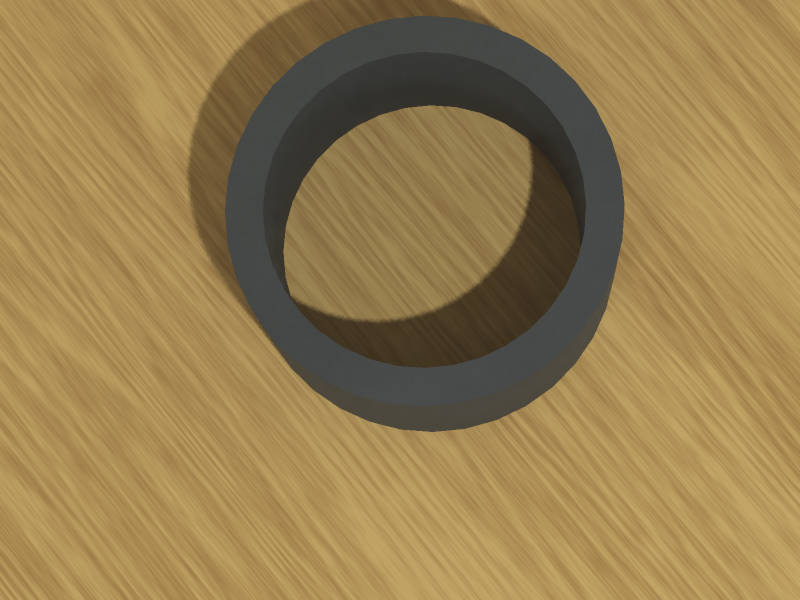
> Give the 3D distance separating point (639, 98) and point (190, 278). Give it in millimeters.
124
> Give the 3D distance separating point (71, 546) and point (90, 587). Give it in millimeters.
11
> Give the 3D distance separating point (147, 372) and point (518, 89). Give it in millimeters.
120
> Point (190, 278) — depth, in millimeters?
581
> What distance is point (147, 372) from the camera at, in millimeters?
578
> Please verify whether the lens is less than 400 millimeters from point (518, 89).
no
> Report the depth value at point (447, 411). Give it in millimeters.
536
